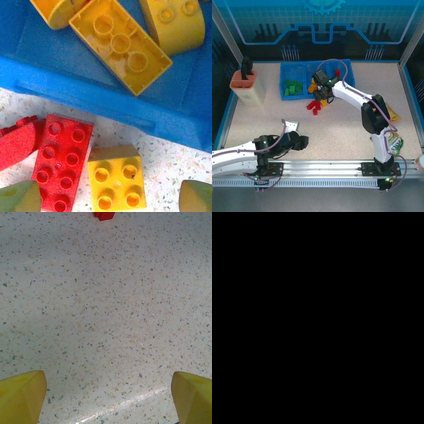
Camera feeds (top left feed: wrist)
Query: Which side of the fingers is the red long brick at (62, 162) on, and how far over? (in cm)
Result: It's 3.0 centimetres to the left.
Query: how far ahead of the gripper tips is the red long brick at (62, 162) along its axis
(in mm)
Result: Around 57 millimetres forward.
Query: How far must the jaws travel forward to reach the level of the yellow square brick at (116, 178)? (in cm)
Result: Close to 3.8 centimetres.
